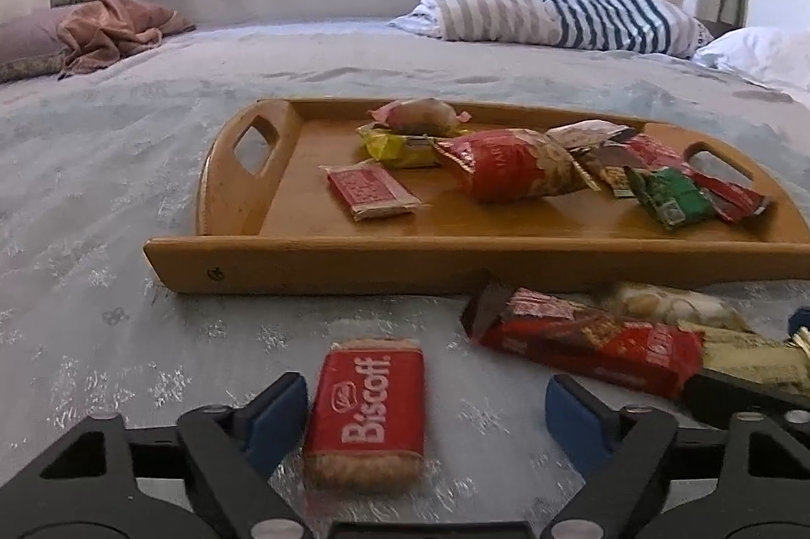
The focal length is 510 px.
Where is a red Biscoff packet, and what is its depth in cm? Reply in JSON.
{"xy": [370, 410], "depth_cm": 15.0}
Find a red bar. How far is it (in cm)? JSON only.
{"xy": [583, 341], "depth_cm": 17.4}
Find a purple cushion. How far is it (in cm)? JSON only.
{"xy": [25, 43], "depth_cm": 82.1}
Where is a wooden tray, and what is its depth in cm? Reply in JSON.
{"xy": [309, 254], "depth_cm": 20.2}
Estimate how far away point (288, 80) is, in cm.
60.2
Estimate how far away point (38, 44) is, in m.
0.818
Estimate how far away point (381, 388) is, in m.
0.159
